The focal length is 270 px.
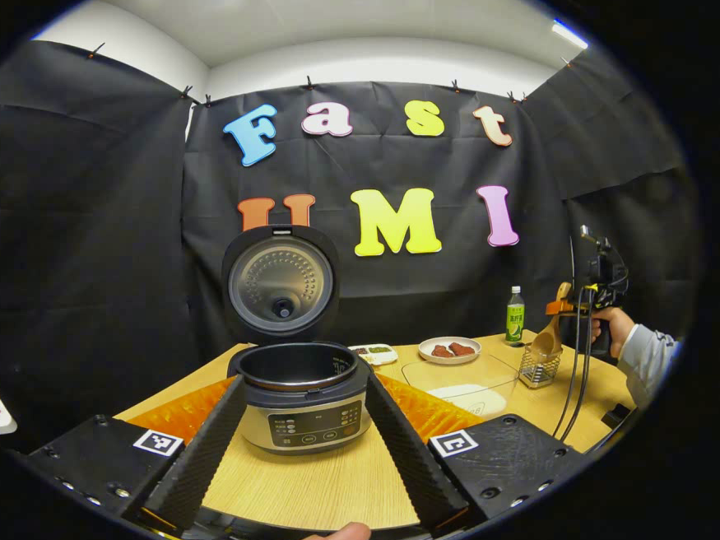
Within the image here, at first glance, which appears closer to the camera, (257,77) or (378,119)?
(378,119)

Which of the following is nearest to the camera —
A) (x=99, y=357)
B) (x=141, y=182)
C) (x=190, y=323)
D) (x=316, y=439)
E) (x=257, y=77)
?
(x=316, y=439)

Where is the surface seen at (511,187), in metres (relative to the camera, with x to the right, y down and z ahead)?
(0.657, -0.382, 0.930)

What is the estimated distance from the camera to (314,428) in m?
0.261

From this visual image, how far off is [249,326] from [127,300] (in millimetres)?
592

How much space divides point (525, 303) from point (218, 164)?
1436 millimetres

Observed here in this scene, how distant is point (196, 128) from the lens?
2.776 ft

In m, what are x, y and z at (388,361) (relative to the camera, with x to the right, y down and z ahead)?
(0.084, 0.275, 0.661)

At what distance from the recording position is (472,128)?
934mm

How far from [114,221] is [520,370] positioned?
1232 millimetres

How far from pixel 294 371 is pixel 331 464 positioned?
0.210m

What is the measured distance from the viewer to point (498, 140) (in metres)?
0.929

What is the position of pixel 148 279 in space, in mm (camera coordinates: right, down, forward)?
(-727, 41, 698)

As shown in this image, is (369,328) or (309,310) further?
(369,328)

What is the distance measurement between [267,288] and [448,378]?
0.454 metres

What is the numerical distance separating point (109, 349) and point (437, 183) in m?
1.350

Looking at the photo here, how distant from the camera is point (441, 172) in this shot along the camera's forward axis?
944 mm

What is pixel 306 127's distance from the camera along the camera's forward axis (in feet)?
2.990

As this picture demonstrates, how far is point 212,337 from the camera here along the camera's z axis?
888 millimetres

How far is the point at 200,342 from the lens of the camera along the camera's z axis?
875mm

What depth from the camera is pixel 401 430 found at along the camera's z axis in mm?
92

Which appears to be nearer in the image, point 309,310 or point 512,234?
point 309,310

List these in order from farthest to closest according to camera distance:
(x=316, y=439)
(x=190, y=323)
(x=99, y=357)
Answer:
1. (x=190, y=323)
2. (x=99, y=357)
3. (x=316, y=439)
